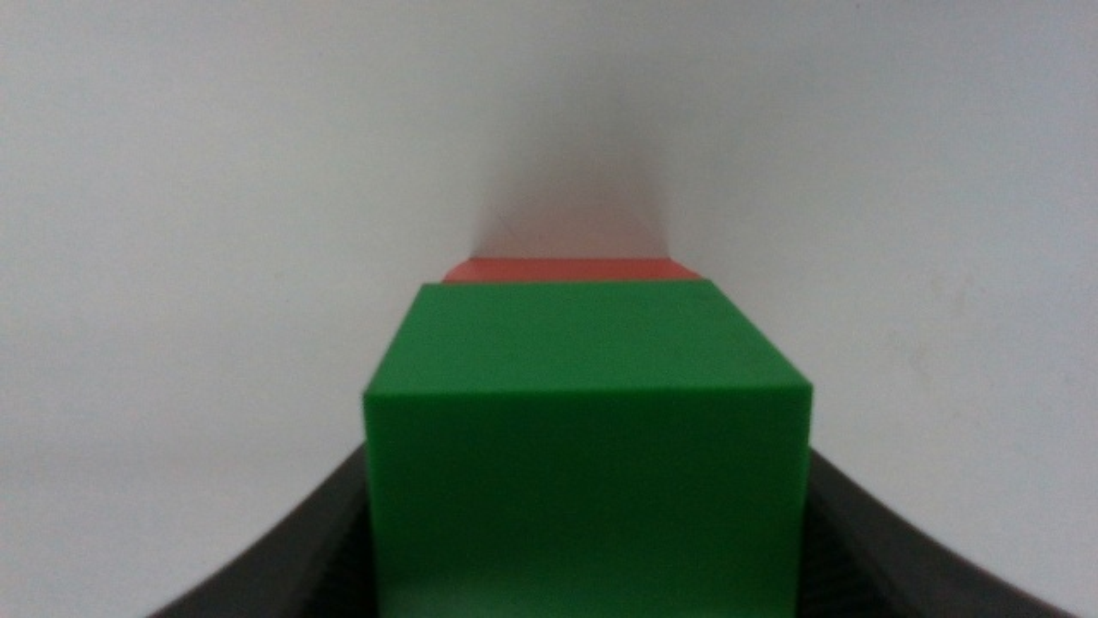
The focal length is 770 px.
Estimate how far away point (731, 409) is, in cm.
9.8
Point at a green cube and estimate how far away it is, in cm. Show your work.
Pixel: (584, 448)
Edges: (366, 437), (808, 437)
Size in the image = 808 − 366 = 442 px
Physical size ≈ 5.8 cm
Distance = focal length × physical size ÷ size in the image = 770 × 5.8 ÷ 442 = 10.1 cm
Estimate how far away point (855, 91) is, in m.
0.18
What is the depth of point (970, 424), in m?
0.20
